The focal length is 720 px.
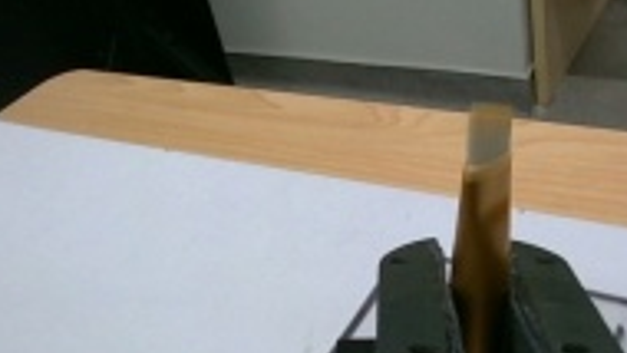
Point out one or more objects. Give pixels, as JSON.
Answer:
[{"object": "slim upright stick", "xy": [483, 173]}]

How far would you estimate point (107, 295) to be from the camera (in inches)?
12.39

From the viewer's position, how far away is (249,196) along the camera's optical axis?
349 millimetres

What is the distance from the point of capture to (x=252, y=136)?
0.433m

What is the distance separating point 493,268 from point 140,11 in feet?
4.725

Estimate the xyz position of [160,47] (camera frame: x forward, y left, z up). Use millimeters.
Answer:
(1483, 291, 246)

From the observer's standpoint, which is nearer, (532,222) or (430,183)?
(532,222)

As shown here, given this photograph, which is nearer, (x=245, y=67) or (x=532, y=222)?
(x=532, y=222)

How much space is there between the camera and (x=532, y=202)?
0.323 metres

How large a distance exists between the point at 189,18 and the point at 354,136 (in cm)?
105.5

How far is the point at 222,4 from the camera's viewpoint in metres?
1.686

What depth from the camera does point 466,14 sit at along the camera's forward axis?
139.6 centimetres

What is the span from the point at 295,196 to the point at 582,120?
3.852 feet

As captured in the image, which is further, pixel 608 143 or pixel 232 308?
pixel 608 143

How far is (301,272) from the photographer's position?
29.5 cm

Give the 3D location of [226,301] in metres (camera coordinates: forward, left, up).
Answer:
(0.292, 0.034, -0.051)

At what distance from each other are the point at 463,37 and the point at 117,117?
41.41 inches

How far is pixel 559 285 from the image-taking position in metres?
0.091
